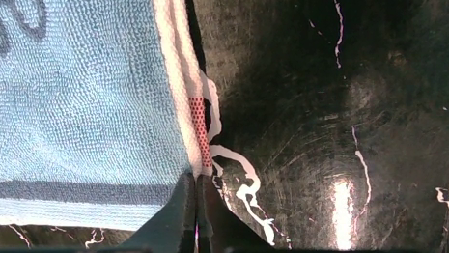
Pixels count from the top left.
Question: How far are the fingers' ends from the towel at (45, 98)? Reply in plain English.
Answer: My estimate: 0.066 m.

